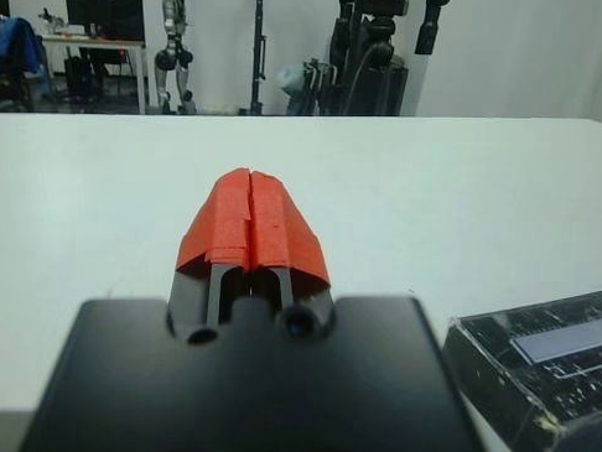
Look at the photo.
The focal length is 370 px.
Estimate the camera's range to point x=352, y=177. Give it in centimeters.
41.8 centimeters.
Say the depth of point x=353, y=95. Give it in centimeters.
205.3 centimeters or so.
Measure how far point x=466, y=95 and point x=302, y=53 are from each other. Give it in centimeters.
It's about 117.5 centimeters.
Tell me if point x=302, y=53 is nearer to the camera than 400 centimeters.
Yes
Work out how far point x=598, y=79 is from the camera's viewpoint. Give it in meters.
2.806 meters or so.
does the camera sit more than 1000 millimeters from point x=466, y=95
Yes
